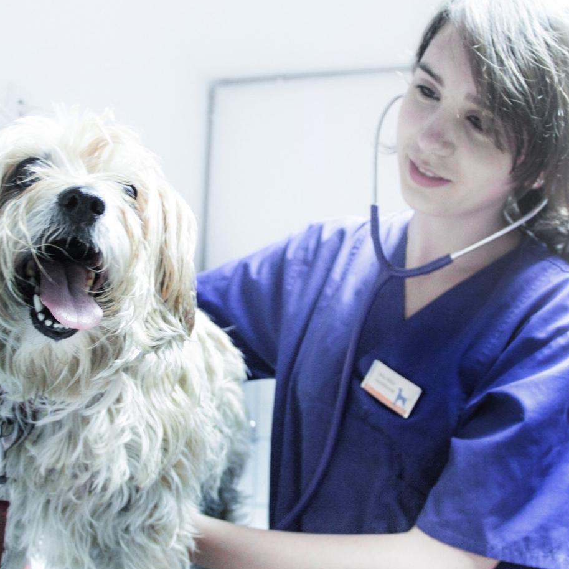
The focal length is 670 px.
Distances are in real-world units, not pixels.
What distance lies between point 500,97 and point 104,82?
0.68m

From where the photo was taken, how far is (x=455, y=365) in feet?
3.11

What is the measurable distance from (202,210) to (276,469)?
1.93 feet

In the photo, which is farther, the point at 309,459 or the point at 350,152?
the point at 350,152

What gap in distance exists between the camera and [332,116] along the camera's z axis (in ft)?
5.28

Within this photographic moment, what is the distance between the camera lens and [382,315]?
3.43ft

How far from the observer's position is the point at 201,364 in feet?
3.14

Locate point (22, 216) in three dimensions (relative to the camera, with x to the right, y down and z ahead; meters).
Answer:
(-0.28, -0.07, 0.71)

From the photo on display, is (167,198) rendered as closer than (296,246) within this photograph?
Yes

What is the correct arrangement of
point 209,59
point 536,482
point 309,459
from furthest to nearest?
point 209,59, point 309,459, point 536,482

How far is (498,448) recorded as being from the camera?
0.83 meters

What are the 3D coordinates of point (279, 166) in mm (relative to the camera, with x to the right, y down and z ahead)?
(-11, -282, 1595)

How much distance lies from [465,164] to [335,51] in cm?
73

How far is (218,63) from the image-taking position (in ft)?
4.85

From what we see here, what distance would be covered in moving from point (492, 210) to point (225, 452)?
0.57m

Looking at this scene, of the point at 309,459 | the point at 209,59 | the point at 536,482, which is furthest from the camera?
the point at 209,59

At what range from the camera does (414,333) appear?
1.00 m

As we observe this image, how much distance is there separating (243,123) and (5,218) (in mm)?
869

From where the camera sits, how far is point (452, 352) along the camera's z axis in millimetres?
957

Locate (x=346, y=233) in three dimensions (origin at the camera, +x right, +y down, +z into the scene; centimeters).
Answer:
(11, -9, 118)

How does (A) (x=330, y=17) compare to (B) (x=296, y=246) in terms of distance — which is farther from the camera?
(A) (x=330, y=17)

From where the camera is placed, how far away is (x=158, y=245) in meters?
0.82

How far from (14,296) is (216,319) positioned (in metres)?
0.47
